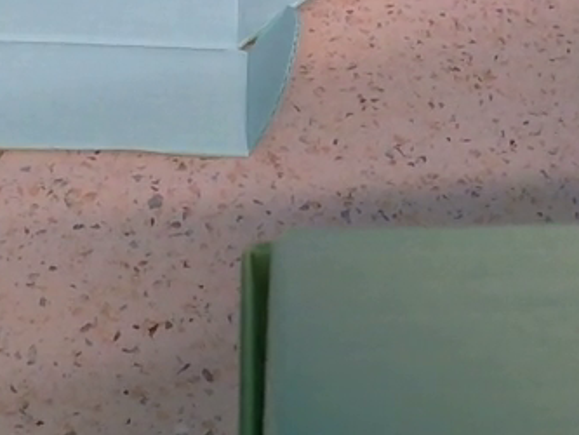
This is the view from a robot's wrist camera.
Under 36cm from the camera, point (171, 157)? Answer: yep
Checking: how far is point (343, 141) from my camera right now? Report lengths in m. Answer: 0.211m
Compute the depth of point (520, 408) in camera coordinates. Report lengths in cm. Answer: 4.9cm
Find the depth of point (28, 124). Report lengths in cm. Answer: 20.3cm
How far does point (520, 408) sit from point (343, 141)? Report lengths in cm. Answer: 16.7cm
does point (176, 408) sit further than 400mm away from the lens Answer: nope
